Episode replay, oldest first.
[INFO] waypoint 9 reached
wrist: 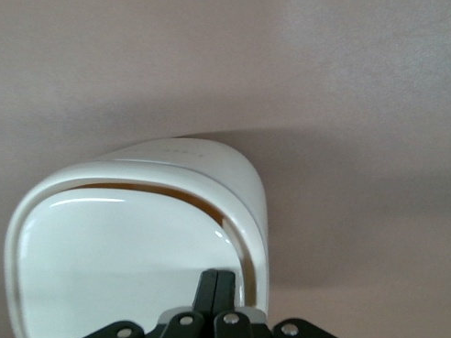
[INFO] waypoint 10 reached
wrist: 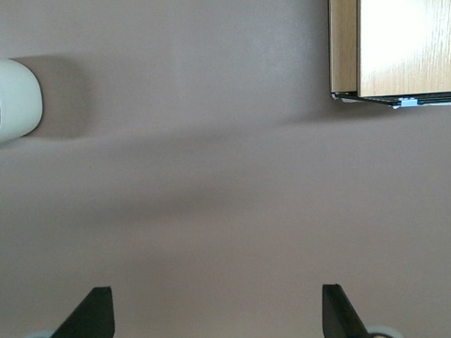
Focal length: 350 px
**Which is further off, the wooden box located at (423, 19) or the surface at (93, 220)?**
The surface at (93, 220).

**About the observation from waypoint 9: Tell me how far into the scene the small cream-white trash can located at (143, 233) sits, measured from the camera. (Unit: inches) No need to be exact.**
6 inches.

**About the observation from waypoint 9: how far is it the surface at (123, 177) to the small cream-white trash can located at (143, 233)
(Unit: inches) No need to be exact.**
1 inch.

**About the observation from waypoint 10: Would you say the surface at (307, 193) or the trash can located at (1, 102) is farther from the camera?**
The surface at (307, 193).

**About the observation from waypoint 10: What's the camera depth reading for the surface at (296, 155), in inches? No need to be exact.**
24 inches.

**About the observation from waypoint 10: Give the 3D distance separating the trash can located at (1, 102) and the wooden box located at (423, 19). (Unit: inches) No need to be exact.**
22 inches.

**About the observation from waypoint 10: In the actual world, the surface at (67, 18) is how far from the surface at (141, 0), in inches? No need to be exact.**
5 inches.

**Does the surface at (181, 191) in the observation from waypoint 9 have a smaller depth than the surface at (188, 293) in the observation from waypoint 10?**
Yes.

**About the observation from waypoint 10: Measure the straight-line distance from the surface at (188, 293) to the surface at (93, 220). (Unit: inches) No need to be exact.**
9 inches.

